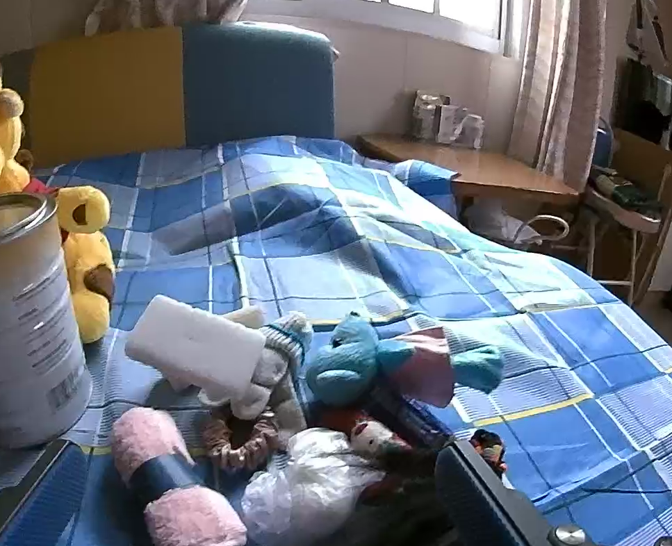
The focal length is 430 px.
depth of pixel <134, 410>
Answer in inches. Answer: 10.0 inches
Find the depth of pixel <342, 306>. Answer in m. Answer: 0.480 meters
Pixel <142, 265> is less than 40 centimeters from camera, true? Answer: no
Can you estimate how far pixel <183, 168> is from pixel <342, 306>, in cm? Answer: 52.5 centimeters
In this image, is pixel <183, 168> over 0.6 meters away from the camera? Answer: yes
